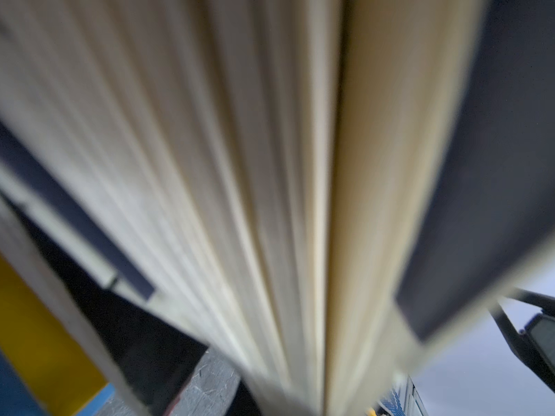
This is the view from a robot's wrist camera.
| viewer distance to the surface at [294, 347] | 63 millimeters |
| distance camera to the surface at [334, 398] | 63 millimeters |
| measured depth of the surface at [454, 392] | 556 millimeters |
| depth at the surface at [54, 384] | 86 millimeters |
